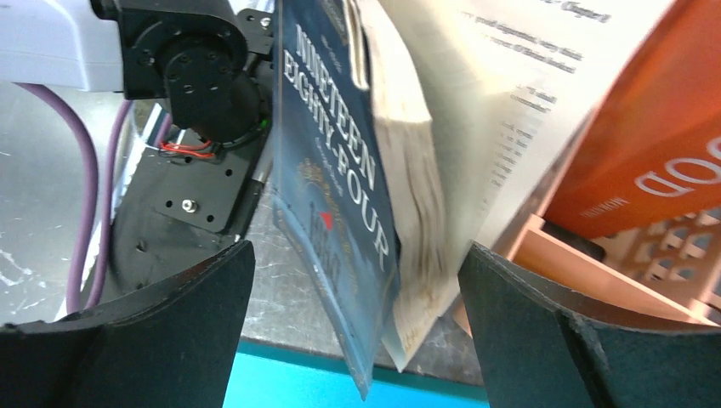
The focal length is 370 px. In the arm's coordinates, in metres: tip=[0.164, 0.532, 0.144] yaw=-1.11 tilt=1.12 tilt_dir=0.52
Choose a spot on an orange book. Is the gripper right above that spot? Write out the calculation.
Orange book: at (642, 178)
Spot straight below the gripper: (375, 267)
Gap right in the image ≈ 0.124 m
Gap up in the image ≈ 0.030 m
Image right, in the arm's axes = (cos(yaw), sin(yaw)) = (cos(-1.11), sin(-1.11)) = (0.445, -0.896)
Image up, in the arm's axes = (-sin(yaw), cos(yaw)) = (0.896, 0.445)
Move = gap right × image right + gap up × image up = 0.124 × (0.445, -0.896) + 0.030 × (0.896, 0.445) = (0.082, -0.098) m
New position = tip + move = (0.164, 0.532) + (0.082, -0.098) = (0.246, 0.434) m
Length of the move = √(0.082² + (-0.098)²) = 0.128 m
Lined up (within 0.02 m)? 0.128 ≥ 0.02, so no
